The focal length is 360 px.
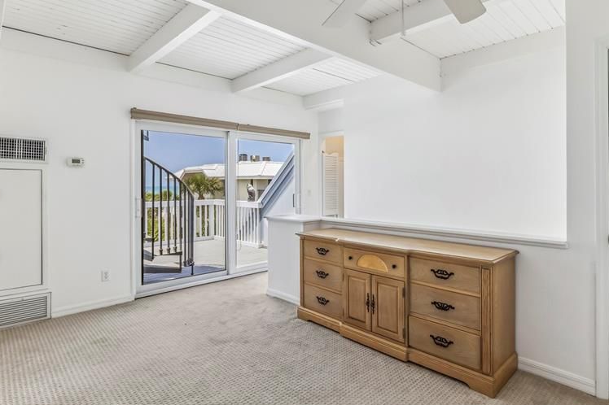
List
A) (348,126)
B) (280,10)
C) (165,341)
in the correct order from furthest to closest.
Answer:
1. (348,126)
2. (165,341)
3. (280,10)

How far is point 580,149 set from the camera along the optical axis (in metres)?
2.03

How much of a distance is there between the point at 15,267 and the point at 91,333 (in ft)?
3.26

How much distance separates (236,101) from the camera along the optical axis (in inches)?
192

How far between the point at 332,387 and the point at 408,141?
10.4 ft

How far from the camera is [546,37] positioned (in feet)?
10.2

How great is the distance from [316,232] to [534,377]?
2015 mm

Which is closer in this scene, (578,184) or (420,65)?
(578,184)

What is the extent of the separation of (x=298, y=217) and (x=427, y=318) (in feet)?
6.17

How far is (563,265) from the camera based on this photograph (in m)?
2.15

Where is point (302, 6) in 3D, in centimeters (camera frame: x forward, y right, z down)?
(255, -1, -143)

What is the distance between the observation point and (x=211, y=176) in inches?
192

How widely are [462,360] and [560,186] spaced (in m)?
2.06

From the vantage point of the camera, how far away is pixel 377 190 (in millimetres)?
4916

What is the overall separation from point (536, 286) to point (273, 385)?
1817 mm

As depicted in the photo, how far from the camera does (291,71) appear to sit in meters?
3.91

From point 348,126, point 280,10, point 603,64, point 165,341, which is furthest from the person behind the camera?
point 348,126

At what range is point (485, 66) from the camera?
362cm

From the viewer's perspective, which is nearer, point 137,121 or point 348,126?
point 137,121

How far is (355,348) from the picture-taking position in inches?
109

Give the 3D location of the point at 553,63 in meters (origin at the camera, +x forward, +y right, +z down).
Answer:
(3.14, 2.36, -1.32)

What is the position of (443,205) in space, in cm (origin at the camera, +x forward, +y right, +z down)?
(415, 167, 3)

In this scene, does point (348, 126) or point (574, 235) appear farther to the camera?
point (348, 126)
